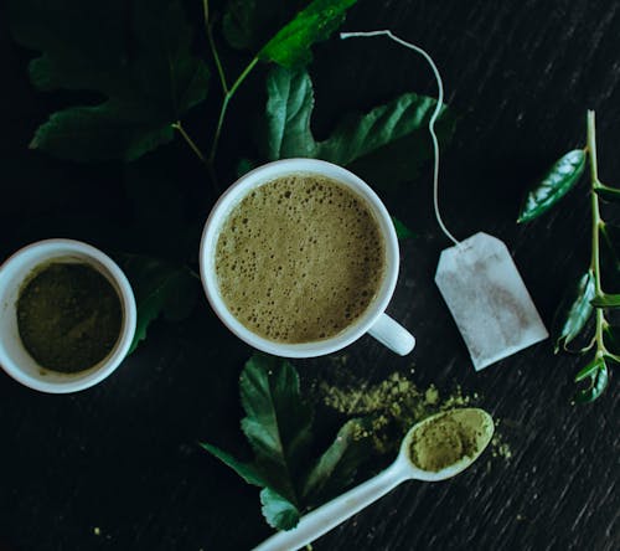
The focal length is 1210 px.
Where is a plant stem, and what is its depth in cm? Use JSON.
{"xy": [595, 222], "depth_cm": 60.2}
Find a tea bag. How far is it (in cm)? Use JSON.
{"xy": [479, 273], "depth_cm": 60.9}
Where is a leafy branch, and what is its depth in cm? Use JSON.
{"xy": [590, 279], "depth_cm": 60.0}
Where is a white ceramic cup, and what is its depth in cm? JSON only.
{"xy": [361, 323], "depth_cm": 54.5}
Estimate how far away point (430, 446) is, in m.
0.608
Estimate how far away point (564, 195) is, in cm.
61.2
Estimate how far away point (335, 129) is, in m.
0.590
